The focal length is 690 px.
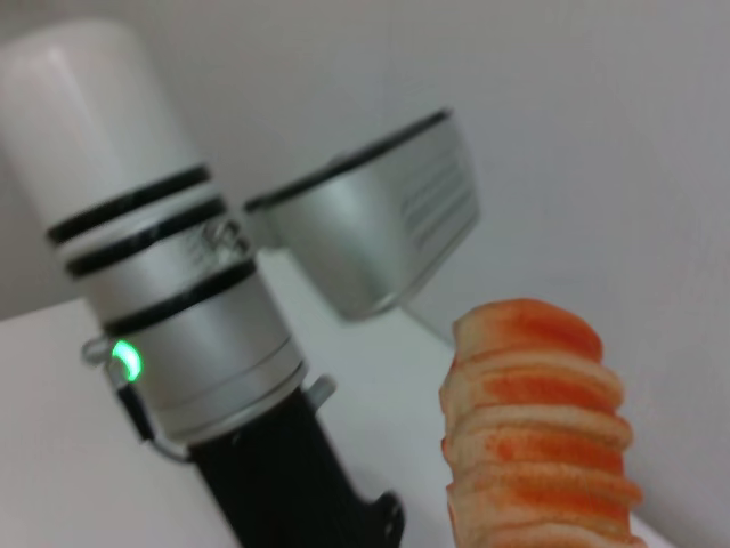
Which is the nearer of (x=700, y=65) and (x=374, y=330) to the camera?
(x=700, y=65)

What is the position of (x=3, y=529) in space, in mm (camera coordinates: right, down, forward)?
(-242, 166, 456)

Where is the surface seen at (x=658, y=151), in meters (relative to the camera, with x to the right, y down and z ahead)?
(0.188, -0.082, 0.459)

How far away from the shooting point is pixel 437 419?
564 millimetres

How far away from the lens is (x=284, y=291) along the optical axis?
708 millimetres

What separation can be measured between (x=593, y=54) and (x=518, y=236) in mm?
153

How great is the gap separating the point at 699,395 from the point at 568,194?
0.170 m

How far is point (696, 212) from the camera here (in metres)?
0.457

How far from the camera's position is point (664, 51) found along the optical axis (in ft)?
1.423

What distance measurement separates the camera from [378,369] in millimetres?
613

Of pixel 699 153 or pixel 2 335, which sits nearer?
pixel 699 153

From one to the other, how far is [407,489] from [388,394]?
0.330 feet

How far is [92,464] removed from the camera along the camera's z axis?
507 millimetres

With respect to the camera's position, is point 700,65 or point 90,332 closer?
point 700,65

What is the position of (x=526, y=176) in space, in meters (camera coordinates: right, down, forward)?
(0.118, -0.076, 0.531)

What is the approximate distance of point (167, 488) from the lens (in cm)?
49.2

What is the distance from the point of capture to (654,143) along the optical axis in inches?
18.08

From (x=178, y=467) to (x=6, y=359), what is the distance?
0.674 ft

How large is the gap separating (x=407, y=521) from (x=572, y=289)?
0.215m

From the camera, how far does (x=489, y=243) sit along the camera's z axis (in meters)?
0.583

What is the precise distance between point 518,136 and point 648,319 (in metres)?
0.165
